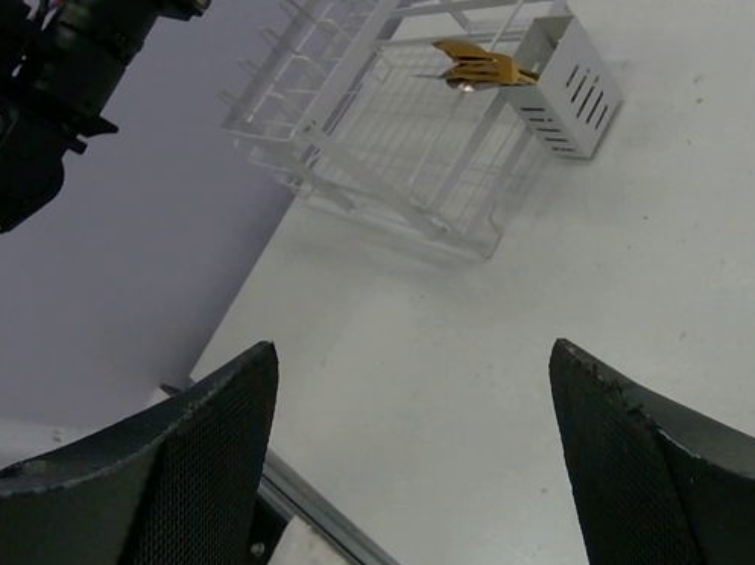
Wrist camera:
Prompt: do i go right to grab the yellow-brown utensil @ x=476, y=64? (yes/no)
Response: yes

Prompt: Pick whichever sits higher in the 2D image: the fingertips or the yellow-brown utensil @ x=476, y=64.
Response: the yellow-brown utensil @ x=476, y=64

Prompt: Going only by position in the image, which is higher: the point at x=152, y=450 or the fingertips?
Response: the fingertips

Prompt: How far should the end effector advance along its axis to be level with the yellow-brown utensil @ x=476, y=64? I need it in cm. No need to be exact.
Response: 35

